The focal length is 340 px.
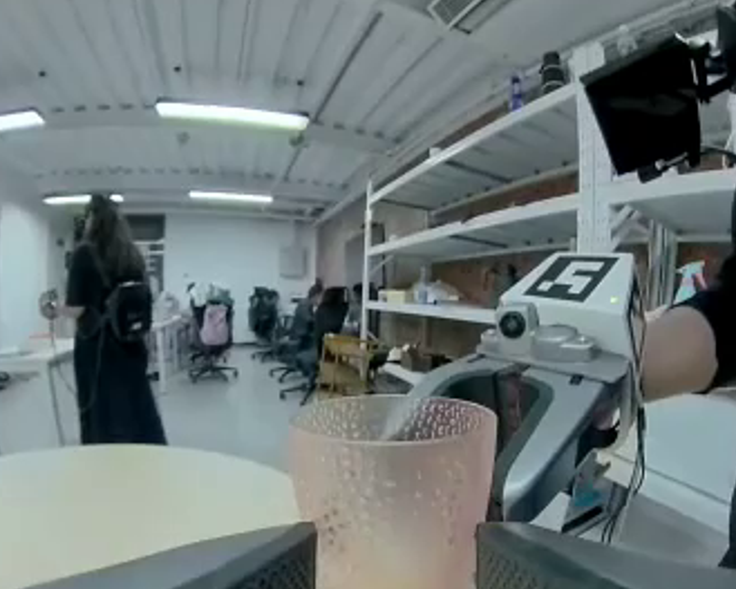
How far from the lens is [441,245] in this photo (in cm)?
222.5

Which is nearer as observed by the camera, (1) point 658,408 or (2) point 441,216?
(1) point 658,408

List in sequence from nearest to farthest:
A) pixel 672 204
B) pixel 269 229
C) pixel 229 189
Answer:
pixel 672 204 < pixel 229 189 < pixel 269 229

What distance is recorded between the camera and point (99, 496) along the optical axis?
16.67 inches

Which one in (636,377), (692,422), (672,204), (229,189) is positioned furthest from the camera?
(229,189)

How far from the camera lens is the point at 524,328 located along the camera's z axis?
198 millimetres

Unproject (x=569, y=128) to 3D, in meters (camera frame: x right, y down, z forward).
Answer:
(0.891, -0.794, 1.363)

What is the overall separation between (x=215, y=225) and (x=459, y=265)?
487.7cm

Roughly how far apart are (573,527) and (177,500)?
1556mm

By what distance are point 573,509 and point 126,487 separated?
1.630 metres

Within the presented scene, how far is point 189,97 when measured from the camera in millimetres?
2940

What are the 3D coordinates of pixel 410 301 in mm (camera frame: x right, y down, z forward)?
(287, 41, 2293)

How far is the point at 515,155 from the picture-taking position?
175.4 cm

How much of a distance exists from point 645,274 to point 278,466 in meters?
2.307

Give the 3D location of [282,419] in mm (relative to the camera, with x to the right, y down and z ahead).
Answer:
(-754, 1064, 2756)

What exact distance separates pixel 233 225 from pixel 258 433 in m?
4.555

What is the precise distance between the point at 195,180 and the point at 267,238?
1.607 m

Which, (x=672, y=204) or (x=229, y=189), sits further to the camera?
(x=229, y=189)

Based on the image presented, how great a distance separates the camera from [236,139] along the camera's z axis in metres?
3.976

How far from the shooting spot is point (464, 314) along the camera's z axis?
1.578 m

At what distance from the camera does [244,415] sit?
2825 mm

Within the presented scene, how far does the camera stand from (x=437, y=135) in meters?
3.196
